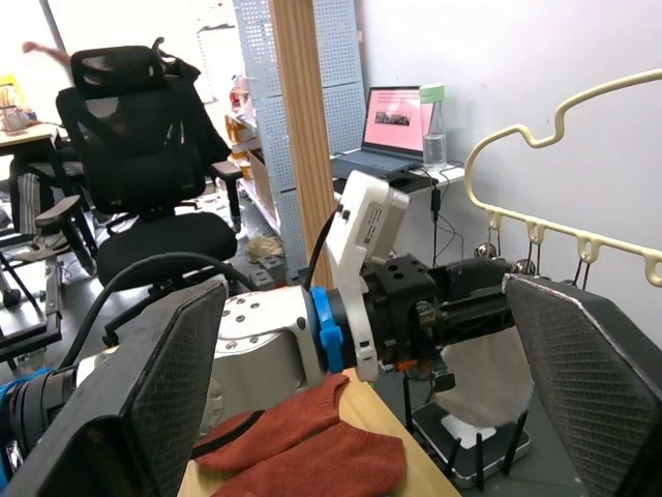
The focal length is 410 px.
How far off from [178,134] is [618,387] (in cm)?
183.3

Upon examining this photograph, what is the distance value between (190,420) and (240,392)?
15.5 cm

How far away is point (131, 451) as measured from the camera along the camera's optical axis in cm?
6.0

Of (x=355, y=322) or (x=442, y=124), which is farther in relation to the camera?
(x=442, y=124)

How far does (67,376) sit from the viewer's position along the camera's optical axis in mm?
232

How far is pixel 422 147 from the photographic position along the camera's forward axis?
1.322 m

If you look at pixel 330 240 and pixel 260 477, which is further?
pixel 260 477

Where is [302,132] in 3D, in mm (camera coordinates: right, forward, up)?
(-38, 506, 142)

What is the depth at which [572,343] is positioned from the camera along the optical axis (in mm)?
77

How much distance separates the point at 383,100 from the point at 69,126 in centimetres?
122.8

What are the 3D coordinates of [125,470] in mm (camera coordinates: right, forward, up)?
(-31, 60, -34)

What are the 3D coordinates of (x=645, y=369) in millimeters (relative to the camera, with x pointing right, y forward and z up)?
(49, 62, -19)

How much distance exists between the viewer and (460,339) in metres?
0.249

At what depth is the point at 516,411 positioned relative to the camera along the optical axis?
11.95 inches

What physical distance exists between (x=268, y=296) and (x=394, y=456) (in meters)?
0.238

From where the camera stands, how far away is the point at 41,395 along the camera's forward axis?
0.734ft

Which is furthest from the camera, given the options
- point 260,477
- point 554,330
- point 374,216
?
point 260,477

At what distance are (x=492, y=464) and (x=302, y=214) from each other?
774 mm

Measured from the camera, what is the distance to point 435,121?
4.191ft

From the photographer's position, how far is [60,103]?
1548mm

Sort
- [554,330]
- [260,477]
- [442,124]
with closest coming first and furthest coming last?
[554,330] → [260,477] → [442,124]

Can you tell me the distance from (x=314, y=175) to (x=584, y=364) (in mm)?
473

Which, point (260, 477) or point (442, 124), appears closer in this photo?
point (260, 477)
